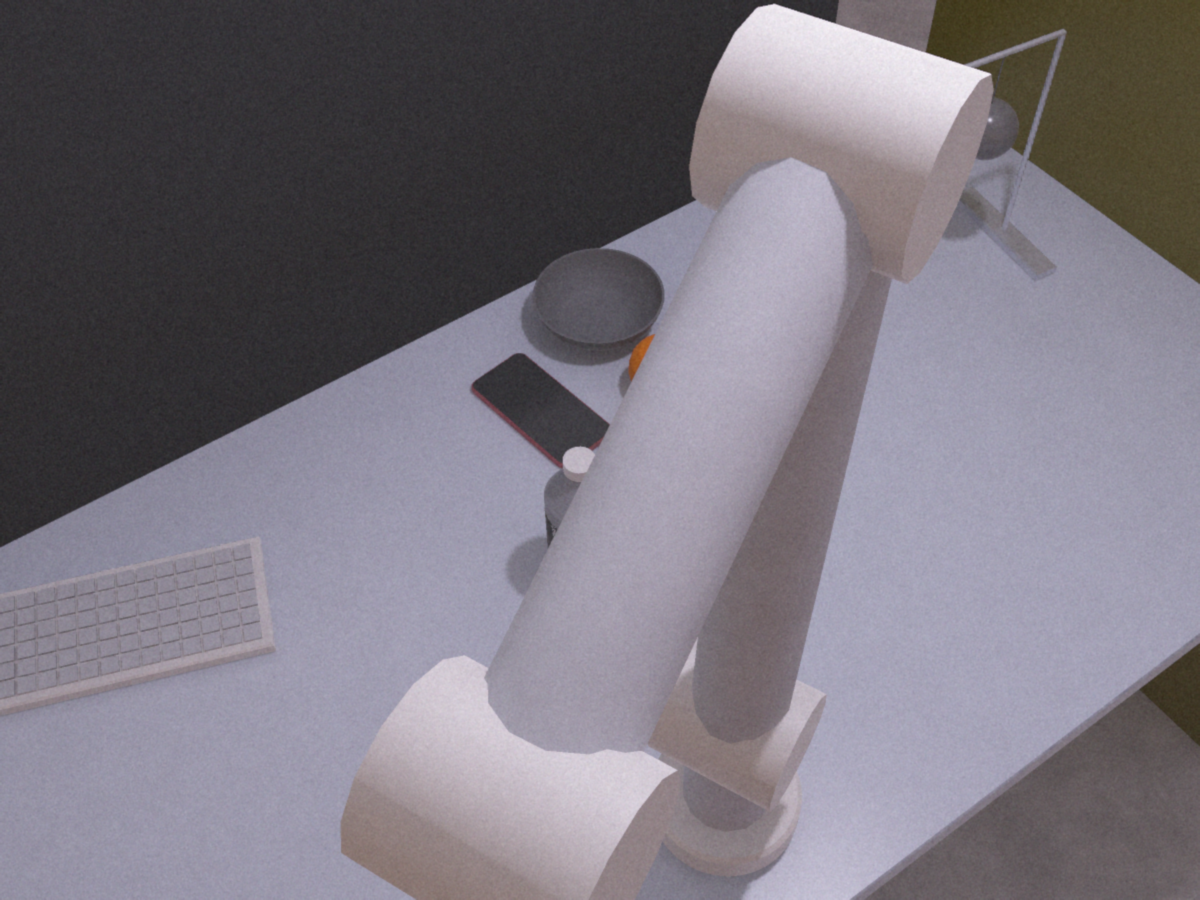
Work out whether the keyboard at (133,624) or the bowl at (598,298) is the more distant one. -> Of the keyboard at (133,624) and the bowl at (598,298), the one with the larger depth is the bowl.
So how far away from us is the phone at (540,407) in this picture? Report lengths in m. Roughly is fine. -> From the lens, the phone at (540,407) is about 1.5 m away.
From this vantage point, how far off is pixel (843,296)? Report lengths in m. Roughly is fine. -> The distance between the lens and pixel (843,296) is 0.6 m.
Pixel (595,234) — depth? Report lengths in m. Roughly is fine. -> From where the picture was taken, pixel (595,234) is about 1.9 m away.
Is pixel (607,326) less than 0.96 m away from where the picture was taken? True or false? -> false
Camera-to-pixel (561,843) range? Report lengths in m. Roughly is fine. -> In camera coordinates, pixel (561,843) has a depth of 0.5 m.
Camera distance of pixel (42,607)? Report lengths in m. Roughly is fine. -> Pixel (42,607) lies at roughly 1.3 m from the camera.
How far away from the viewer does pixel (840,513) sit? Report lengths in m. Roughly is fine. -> From where the picture was taken, pixel (840,513) is about 1.4 m away.
